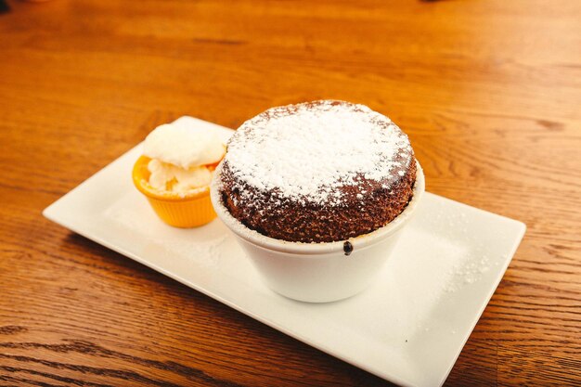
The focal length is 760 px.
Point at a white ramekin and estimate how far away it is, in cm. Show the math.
Location: (317, 257)
Edges: (249, 255), (390, 251)
Size in pixels = √((390 - 249)² + (255 - 251)²) = 141 px
Real size ≈ 6.6 cm
Depth = focal length × real size / size in pixels = 760 × 6.6 / 141 = 35.6 cm
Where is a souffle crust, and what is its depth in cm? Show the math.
Location: (316, 171)
Edges: (216, 178), (415, 165)
Size in pixels = √((415 - 216)² + (178 - 165)²) = 199 px
Real size ≈ 9.3 cm
Depth = focal length × real size / size in pixels = 760 × 9.3 / 199 = 35.5 cm
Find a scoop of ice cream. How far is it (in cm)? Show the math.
Location: (183, 146)
Edges: (144, 142), (224, 148)
Size in pixels = √((224 - 144)² + (148 - 142)²) = 80 px
Real size ≈ 4.5 cm
Depth = focal length × real size / size in pixels = 760 × 4.5 / 80 = 42.8 cm
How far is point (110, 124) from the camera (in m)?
0.545
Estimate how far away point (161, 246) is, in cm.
42.3
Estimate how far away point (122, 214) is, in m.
0.447
